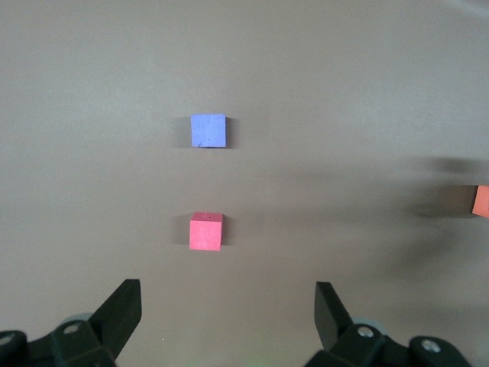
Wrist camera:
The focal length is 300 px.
From the lens, the pinkish-red cube at (205,232) is about 57.1 centimetres away.
From the lens, the purple-blue cube at (208,130) is about 53.9 centimetres away.
From the pinkish-red cube at (205,232) to the purple-blue cube at (208,130) it is 19.3 centimetres.
Edge to edge, the pinkish-red cube at (205,232) spans 6.5 centimetres.
